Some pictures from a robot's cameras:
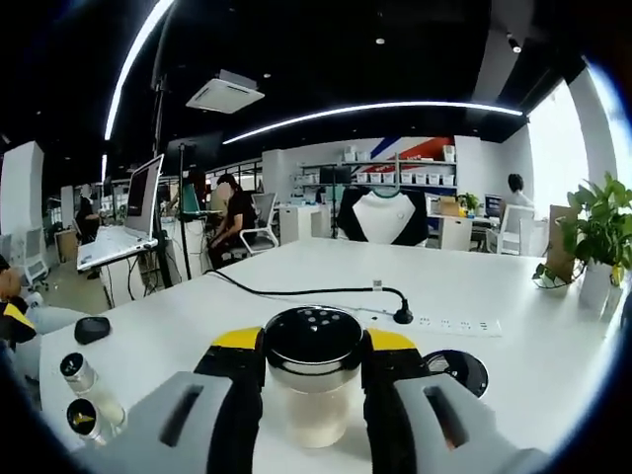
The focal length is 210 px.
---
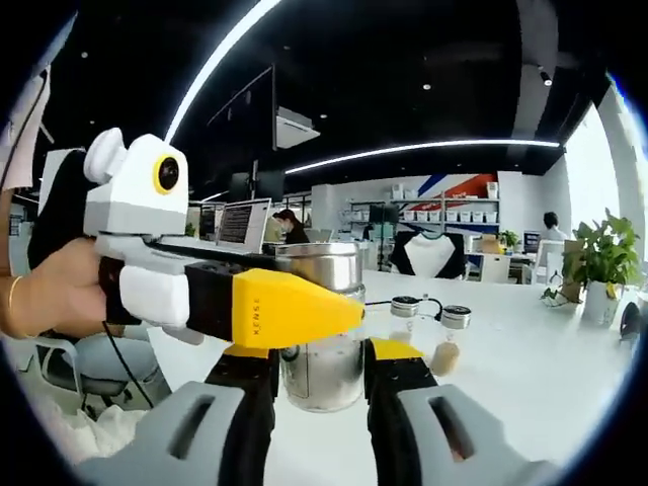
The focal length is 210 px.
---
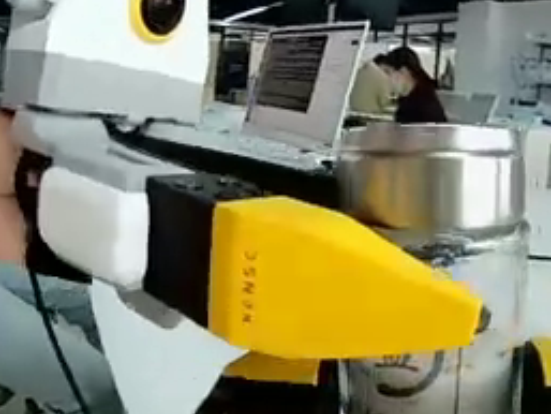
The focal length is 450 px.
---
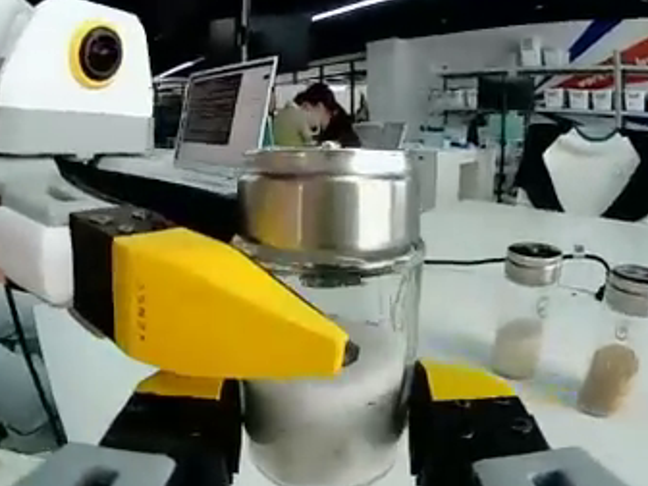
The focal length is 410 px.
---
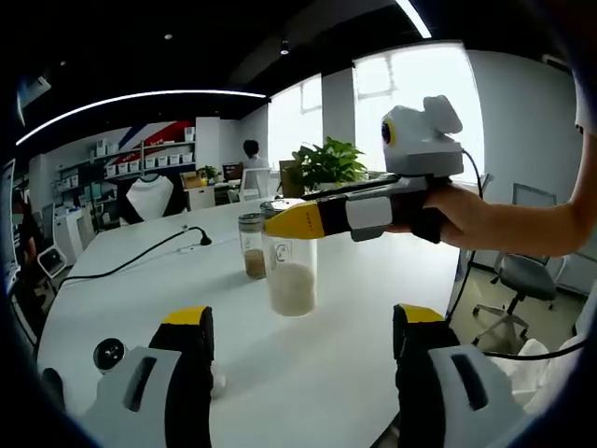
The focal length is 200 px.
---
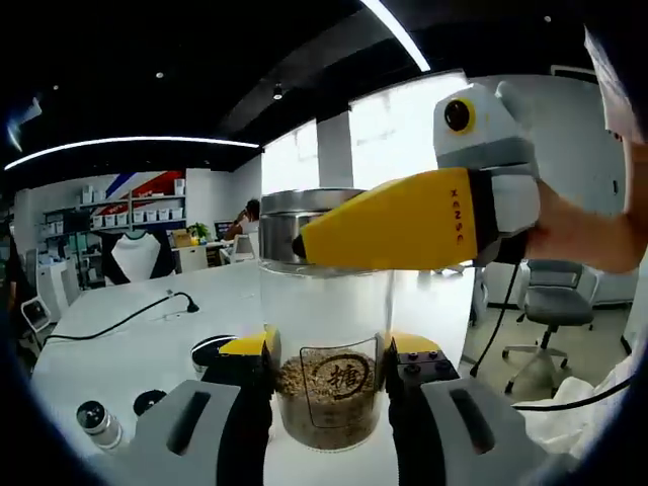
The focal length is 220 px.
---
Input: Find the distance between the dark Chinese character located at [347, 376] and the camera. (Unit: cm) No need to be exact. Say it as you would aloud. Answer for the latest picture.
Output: seven centimetres
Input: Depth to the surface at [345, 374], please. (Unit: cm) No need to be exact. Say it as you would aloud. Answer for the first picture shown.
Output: nine centimetres
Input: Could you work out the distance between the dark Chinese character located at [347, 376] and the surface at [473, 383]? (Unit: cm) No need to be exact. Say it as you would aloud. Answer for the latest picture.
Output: five centimetres
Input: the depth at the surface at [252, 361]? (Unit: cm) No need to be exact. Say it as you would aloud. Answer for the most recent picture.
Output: eight centimetres
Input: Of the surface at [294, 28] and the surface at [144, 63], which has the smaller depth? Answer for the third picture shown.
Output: the surface at [144, 63]
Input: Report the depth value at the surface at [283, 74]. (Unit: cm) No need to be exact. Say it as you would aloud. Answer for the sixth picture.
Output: one hundred ninety-four centimetres
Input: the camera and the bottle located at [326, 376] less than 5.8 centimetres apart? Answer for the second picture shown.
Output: no
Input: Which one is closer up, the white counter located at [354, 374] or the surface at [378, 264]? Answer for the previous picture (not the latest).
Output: the white counter located at [354, 374]
